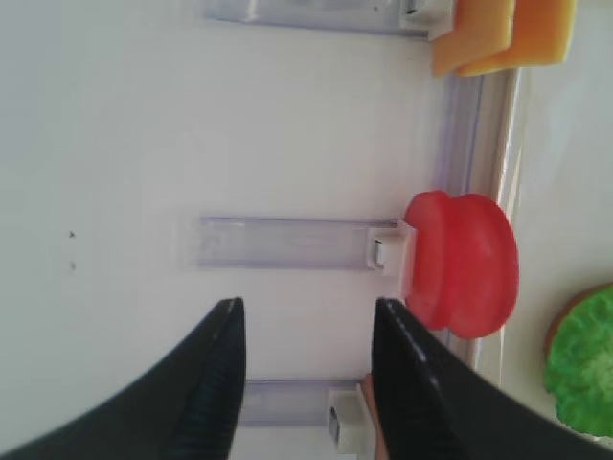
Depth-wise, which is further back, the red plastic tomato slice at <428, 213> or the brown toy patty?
The brown toy patty.
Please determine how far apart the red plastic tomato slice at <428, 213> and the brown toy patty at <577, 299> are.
Roughly 14.7 centimetres.
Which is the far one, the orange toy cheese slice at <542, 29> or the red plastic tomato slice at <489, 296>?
The red plastic tomato slice.
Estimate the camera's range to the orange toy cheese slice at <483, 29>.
Roughly 22.4 centimetres.
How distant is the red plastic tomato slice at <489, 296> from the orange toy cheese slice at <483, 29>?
Roughly 13.3 centimetres.
